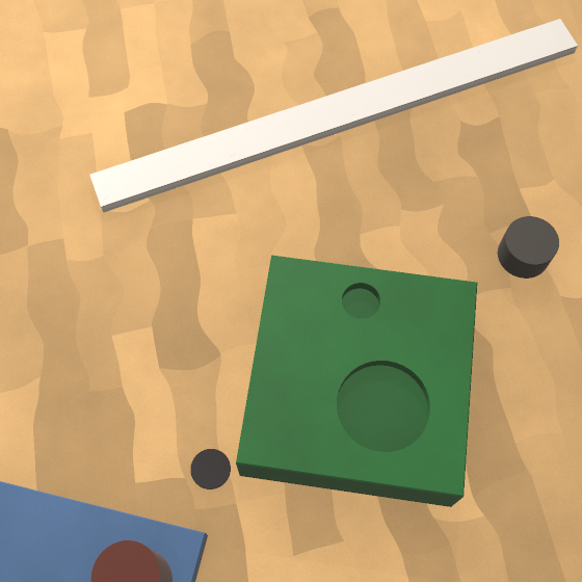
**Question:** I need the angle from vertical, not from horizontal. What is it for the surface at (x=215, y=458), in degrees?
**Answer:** approximately 90°

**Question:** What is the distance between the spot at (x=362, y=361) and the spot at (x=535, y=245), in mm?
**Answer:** approximately 110 mm

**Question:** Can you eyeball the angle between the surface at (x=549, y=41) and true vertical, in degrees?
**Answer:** approximately 90°

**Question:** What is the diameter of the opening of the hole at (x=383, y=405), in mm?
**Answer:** approximately 41 mm

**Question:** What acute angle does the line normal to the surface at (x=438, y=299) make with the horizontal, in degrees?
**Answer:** approximately 90°

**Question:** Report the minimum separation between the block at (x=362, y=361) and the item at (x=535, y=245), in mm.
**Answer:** approximately 30 mm

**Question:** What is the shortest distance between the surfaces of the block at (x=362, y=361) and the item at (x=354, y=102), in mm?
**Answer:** approximately 69 mm

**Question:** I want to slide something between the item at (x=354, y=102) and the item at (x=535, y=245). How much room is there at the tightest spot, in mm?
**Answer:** approximately 90 mm

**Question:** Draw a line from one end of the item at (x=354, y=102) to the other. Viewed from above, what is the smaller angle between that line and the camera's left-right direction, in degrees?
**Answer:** approximately 22°

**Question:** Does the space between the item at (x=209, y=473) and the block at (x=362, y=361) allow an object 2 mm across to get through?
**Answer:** yes

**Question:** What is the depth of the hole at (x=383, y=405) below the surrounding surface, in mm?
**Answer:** approximately 7 mm

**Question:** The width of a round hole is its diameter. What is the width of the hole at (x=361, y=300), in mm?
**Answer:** approximately 18 mm

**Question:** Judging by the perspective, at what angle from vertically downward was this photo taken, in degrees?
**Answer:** approximately 23°

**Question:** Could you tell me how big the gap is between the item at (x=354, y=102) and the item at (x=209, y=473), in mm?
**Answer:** approximately 139 mm

